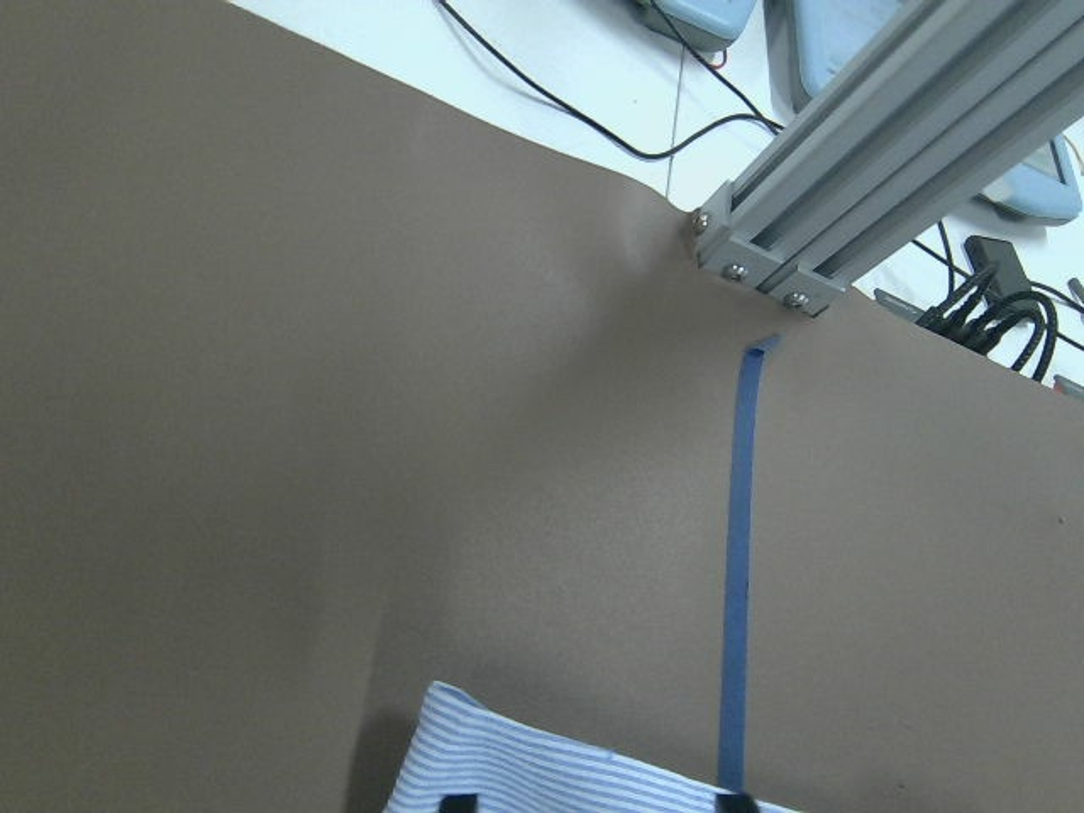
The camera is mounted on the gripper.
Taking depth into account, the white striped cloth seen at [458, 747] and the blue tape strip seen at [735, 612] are 11.7 centimeters apart.
